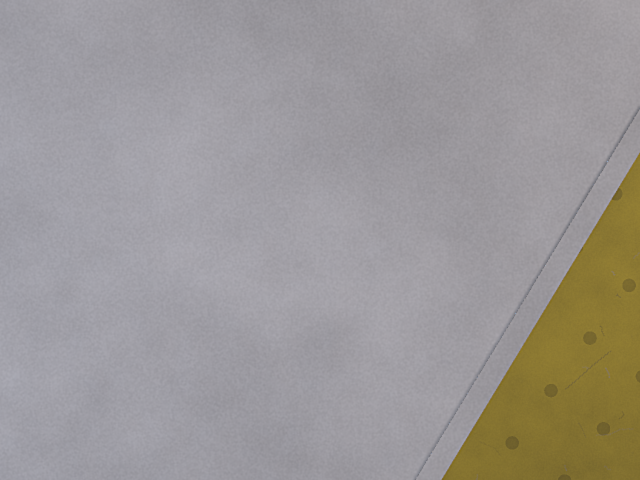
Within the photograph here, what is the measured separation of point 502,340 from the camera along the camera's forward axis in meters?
0.47

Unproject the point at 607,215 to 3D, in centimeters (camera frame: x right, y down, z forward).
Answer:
(17.4, -1.5, 104.5)

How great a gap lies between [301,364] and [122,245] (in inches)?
2.30

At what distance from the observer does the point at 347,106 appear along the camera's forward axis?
0.47m

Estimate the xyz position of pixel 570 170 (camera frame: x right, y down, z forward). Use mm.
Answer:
(68, -19, 469)

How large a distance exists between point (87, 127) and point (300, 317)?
0.08 m

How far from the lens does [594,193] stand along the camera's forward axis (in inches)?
18.44

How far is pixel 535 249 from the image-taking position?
47.0 centimetres

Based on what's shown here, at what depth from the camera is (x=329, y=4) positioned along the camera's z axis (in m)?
0.47

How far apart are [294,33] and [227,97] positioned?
0.03 m

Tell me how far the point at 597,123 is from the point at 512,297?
52 mm

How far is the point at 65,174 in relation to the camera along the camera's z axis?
0.47 m

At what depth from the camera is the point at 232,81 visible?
18.40 inches

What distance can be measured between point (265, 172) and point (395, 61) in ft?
0.15

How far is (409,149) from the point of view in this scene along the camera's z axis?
0.47m

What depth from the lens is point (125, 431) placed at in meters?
0.47

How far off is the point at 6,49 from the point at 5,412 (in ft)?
0.32

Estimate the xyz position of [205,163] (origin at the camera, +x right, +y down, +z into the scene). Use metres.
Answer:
(-0.031, -0.021, 0.469)
